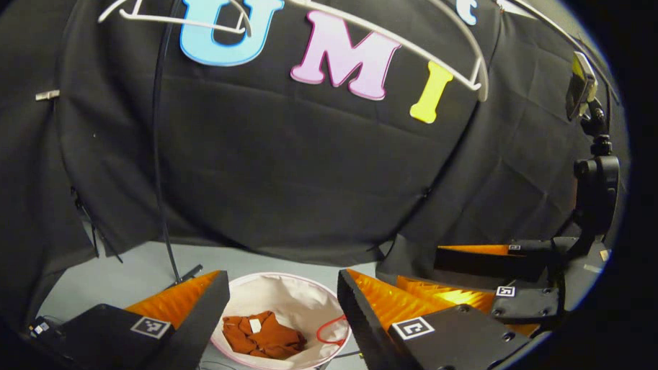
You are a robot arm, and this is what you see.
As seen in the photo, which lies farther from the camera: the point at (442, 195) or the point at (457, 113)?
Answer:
The point at (442, 195)
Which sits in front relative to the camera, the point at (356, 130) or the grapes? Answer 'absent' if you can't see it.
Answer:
absent
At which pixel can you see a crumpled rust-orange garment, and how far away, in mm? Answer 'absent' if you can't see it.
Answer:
(263, 335), 709 mm
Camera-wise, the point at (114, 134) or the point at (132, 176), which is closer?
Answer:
The point at (114, 134)
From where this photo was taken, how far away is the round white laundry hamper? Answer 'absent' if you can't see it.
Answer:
706 mm
